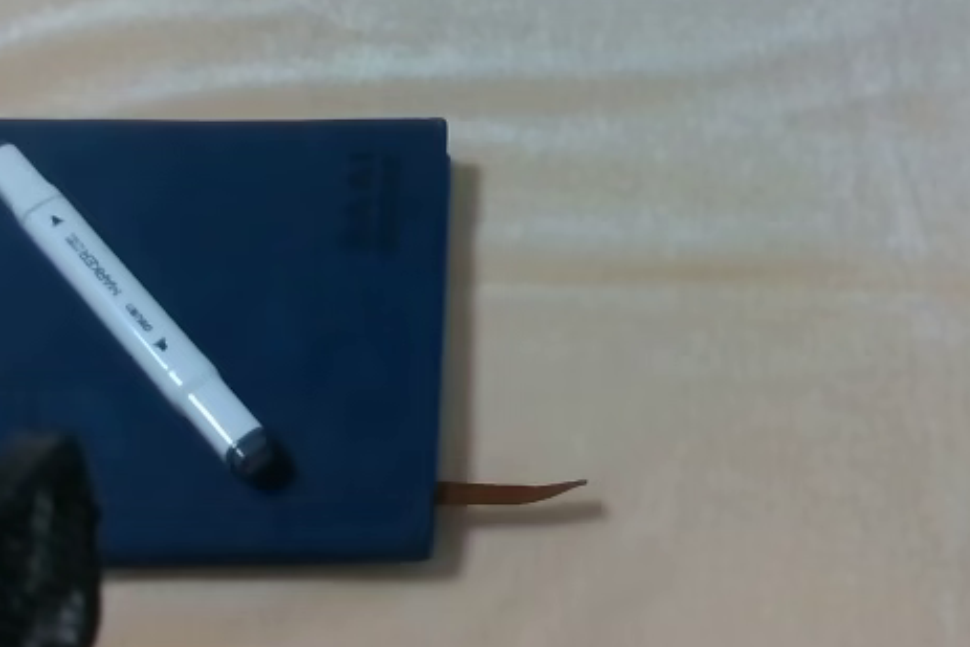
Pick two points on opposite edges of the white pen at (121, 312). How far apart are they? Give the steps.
True span ≈ 1.4 cm
Endpoints: (108, 325), (145, 292)
Span in pixels = √((145 - 108)² + (325 - 292)²) = 50 px
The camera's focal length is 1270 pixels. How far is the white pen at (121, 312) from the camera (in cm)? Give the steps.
Depth = focal length · true span / span in pixels = 1270 · 1.4 / 50 = 35.6 cm
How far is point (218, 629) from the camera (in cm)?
35.5
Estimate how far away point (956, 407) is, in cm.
40.0
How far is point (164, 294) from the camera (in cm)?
40.3
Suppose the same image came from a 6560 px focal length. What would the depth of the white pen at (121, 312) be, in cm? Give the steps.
Depth = focal length · true span / span in pixels = 6560 · 1.4 / 50 = 183.7 cm
